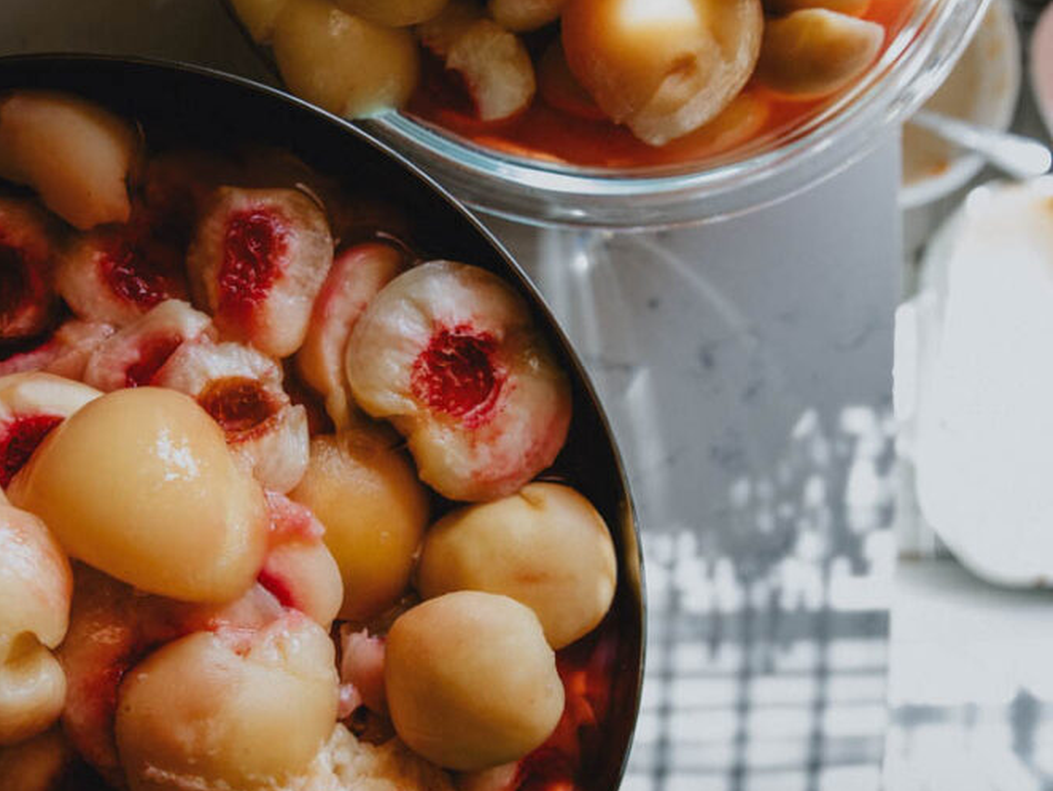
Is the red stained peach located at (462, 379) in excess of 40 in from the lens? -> no
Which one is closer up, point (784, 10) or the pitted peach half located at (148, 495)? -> The nearer one is the pitted peach half located at (148, 495).
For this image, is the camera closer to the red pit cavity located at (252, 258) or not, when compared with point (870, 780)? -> yes
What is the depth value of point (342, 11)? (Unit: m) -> 0.502 m.
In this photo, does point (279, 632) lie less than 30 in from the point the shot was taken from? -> yes
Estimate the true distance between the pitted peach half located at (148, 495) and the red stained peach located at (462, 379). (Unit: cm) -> Close to 8.9 cm.
